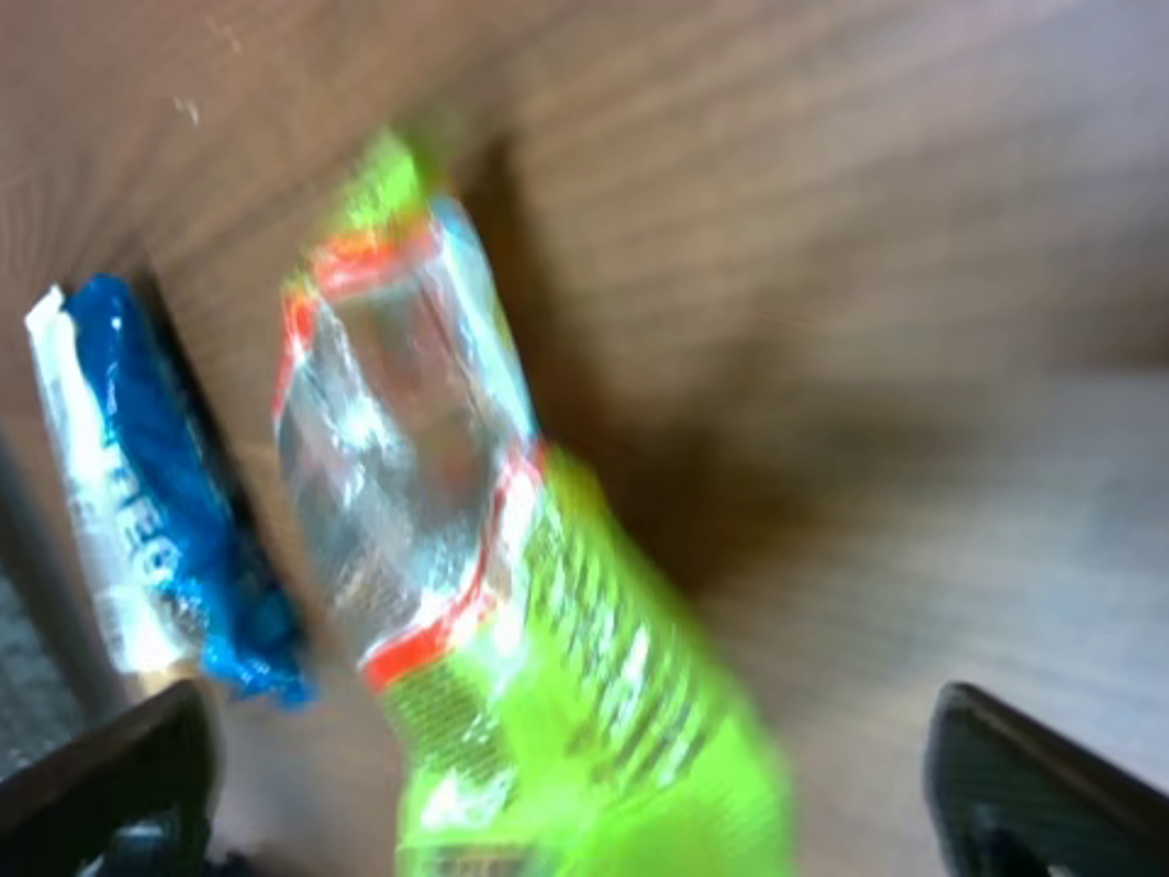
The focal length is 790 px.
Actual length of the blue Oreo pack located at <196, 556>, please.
About 0.177 meters.
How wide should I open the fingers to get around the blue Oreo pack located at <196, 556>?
About 0.044 meters.
